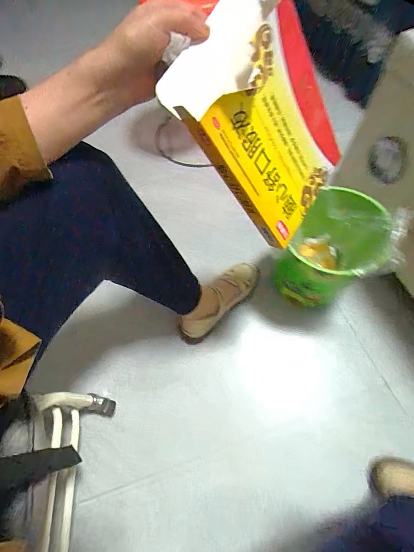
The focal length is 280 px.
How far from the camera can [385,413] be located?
62.8 cm

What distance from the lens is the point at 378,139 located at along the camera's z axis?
0.63 metres

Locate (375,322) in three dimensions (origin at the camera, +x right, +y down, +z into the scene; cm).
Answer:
(40.4, 11.1, 70.7)

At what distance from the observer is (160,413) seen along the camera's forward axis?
2.087 ft

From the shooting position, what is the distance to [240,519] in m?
0.54

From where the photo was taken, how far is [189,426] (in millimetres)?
622

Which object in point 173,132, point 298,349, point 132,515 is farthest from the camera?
point 173,132

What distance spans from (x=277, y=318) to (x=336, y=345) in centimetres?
14.4

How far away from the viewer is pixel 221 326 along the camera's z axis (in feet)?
2.30

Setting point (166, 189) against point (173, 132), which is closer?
point (166, 189)

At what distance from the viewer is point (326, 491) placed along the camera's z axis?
0.55 m

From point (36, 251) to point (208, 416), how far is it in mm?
492

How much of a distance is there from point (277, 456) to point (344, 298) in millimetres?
376

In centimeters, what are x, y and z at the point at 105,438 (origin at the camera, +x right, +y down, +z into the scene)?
(-21.7, 34.5, 60.9)

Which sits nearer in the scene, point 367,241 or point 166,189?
point 367,241

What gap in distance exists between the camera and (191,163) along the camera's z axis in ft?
3.19

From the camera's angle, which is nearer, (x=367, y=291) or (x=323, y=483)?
(x=323, y=483)

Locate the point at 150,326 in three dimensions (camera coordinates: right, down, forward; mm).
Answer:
(-139, 123, 698)

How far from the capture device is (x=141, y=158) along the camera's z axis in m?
0.96

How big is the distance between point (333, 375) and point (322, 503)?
0.773 feet

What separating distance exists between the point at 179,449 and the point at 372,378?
45.3cm

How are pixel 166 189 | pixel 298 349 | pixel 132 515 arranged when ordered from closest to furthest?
pixel 132 515 → pixel 298 349 → pixel 166 189

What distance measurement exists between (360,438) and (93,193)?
0.67 meters
